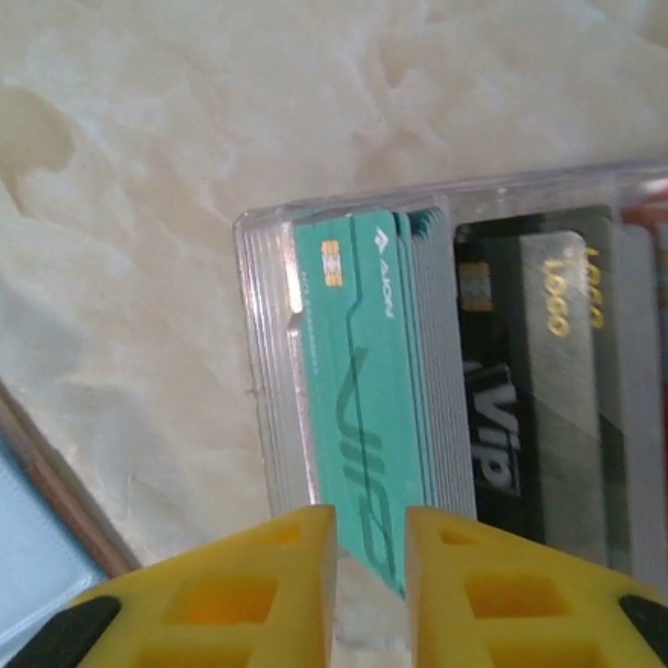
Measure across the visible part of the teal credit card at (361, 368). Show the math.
Physical size ≈ 8.7 cm
Opposite edges: (350, 216), (378, 575)
Size in pixels = √((378 - 350)² + (575 - 216)²) = 360 px
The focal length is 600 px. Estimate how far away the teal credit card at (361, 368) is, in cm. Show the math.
Distance = focal length × physical size / size in pixels = 600 × 8.7 / 360 = 14.5 cm
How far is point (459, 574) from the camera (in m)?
0.069
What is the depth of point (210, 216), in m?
0.171
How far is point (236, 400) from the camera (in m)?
0.176
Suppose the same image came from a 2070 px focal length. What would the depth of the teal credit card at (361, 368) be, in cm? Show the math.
Distance = focal length × physical size / size in pixels = 2070 × 8.7 / 360 = 50.0 cm
